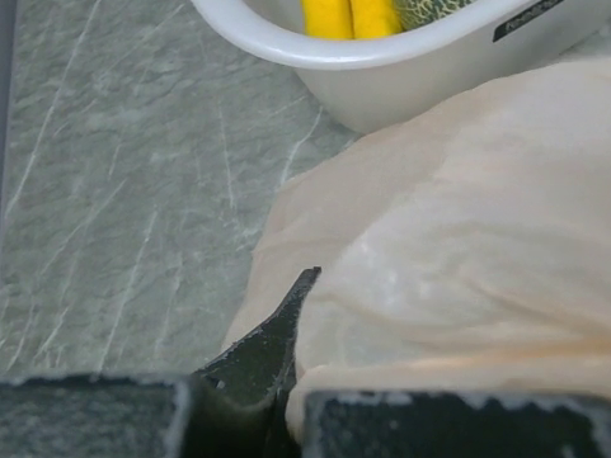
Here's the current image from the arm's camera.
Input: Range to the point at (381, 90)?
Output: 288 millimeters
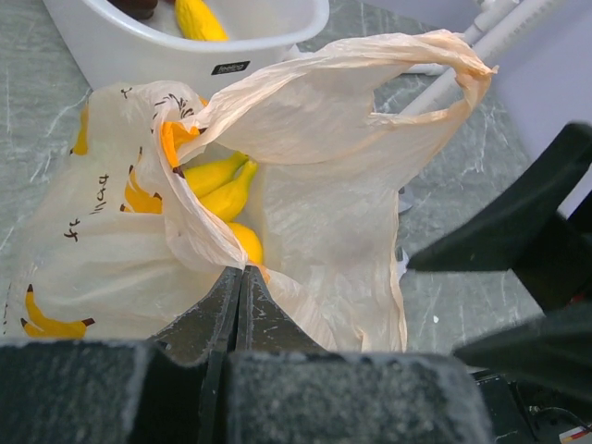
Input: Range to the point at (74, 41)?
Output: 393 millimeters
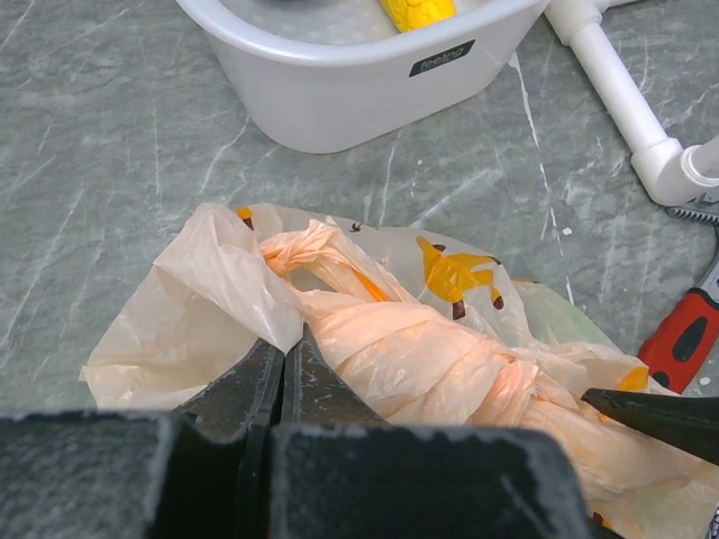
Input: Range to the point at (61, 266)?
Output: 344 millimeters
